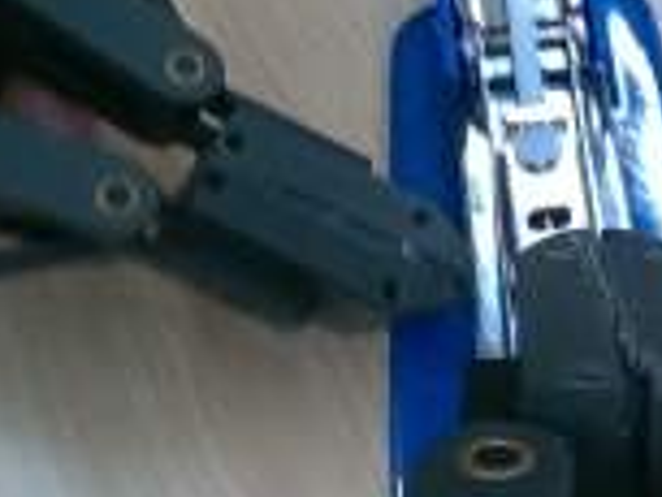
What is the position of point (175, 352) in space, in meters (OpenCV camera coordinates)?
(-0.026, 0.018, 0.170)

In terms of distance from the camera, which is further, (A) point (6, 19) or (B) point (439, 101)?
(B) point (439, 101)

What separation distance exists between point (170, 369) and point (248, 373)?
14 millimetres

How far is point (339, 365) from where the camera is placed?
161mm

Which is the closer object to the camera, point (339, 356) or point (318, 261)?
point (318, 261)

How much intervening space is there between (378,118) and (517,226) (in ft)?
0.196

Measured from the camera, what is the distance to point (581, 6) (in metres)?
0.140

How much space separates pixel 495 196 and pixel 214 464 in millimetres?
66

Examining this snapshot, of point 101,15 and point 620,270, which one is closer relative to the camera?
point 620,270

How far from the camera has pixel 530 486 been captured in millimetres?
67

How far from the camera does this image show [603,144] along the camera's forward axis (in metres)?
0.136

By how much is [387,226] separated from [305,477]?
5.0 cm

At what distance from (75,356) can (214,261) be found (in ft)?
0.189

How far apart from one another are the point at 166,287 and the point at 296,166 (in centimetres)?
5.8

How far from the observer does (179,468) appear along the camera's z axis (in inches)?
6.36

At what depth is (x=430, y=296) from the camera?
0.127 meters

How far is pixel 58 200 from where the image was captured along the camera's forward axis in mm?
117

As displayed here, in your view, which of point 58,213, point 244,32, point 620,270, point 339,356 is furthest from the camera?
point 244,32

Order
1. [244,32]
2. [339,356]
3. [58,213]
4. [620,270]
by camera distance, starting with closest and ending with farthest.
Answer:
[620,270], [58,213], [339,356], [244,32]

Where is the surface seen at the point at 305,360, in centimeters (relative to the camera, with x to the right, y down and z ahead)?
(-0.4, 1.9, 16.3)

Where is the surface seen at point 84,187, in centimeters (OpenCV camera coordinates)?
(-2.8, -0.7, 11.8)

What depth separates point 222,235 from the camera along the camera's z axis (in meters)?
0.123

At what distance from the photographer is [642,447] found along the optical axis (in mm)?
76
